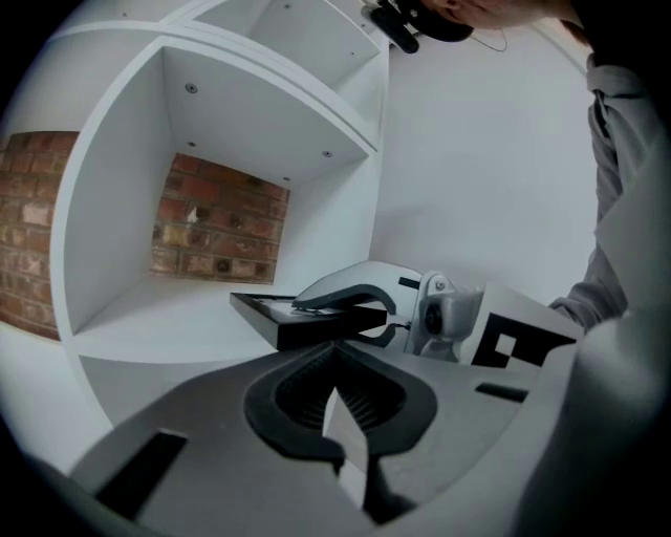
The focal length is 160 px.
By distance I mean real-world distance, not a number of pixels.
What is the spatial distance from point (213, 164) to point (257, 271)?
0.29 metres

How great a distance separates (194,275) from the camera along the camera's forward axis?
11.69 inches

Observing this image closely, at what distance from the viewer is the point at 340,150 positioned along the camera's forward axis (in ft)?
0.59

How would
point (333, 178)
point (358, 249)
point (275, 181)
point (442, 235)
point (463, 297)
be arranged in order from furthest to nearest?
point (442, 235), point (275, 181), point (333, 178), point (358, 249), point (463, 297)

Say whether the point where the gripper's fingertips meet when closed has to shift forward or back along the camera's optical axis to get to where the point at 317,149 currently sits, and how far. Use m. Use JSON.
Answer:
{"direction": "forward", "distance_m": 0.074}

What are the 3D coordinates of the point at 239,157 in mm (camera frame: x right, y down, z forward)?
(-160, -183, 212)

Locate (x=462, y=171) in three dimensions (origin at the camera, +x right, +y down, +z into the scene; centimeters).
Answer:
(38.1, -28.4, 35.2)

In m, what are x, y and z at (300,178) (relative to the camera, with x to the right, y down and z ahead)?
(-0.066, -0.168, 0.276)

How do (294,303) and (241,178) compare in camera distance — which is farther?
(241,178)

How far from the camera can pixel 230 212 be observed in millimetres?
330

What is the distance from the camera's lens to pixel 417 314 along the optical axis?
3.79 inches

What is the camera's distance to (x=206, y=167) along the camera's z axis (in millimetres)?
269

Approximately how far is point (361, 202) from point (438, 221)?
13.78 inches

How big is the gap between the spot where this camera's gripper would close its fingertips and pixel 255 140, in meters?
0.26

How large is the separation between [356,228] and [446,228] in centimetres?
35.4

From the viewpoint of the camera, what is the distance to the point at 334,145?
0.17 m

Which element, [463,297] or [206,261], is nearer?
[463,297]

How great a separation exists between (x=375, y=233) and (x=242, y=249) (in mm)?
433

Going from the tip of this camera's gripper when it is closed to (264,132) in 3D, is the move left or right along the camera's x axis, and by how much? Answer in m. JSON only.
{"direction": "left", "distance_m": 0.096}

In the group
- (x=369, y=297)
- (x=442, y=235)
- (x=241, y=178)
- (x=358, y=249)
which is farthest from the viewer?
(x=442, y=235)

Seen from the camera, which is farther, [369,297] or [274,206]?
[274,206]

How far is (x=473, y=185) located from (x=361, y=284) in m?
0.49

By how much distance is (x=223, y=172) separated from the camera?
29.9 centimetres

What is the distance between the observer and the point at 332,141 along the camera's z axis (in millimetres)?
164

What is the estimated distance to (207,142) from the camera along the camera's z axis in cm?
16.1

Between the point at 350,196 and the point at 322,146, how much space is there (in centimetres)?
7.7

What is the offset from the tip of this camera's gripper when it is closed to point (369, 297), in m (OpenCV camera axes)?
(0.020, -0.029, 0.014)
